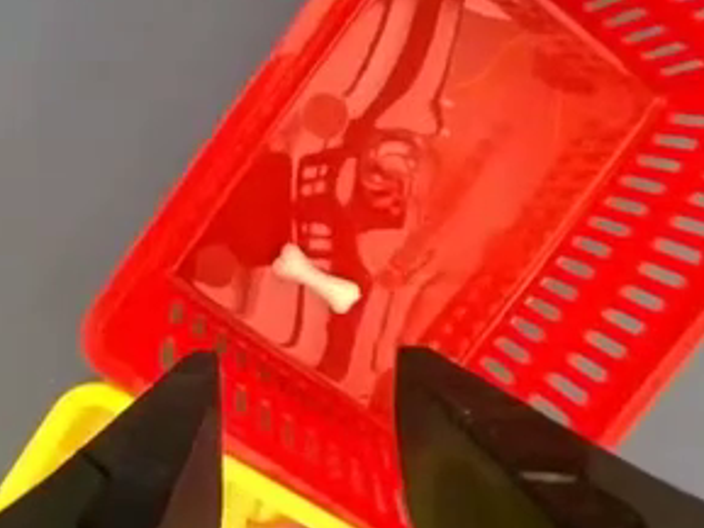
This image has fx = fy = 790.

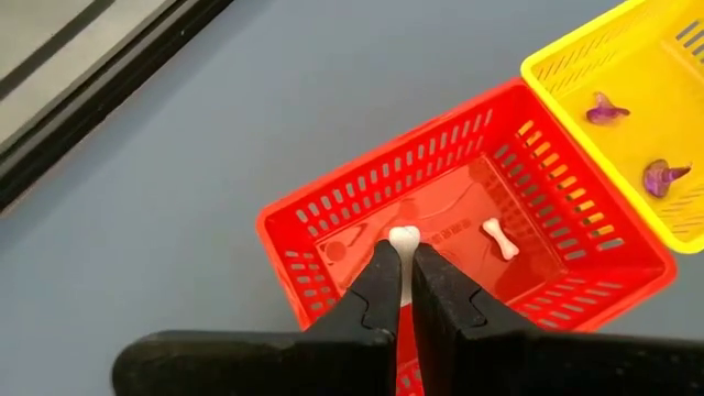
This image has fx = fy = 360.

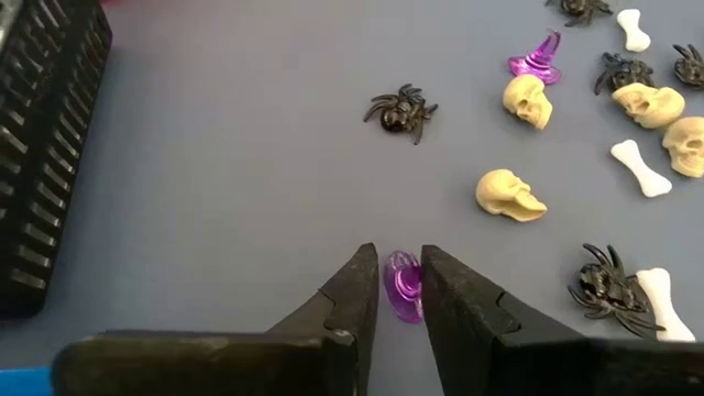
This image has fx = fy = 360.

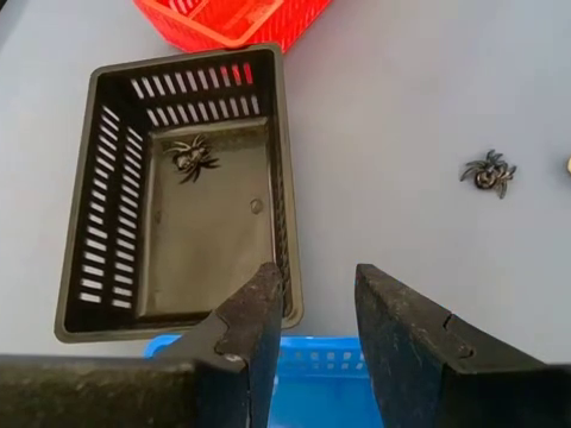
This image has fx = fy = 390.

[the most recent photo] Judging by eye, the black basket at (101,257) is 7.9 in from the camera.
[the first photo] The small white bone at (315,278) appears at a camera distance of 8.6 in.
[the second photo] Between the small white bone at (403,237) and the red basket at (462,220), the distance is 4.7 in.
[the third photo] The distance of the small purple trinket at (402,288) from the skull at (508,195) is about 2.0 in.
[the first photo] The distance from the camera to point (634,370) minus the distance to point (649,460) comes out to -2.6 in.
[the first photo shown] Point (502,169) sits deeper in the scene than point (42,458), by 2.9 in.
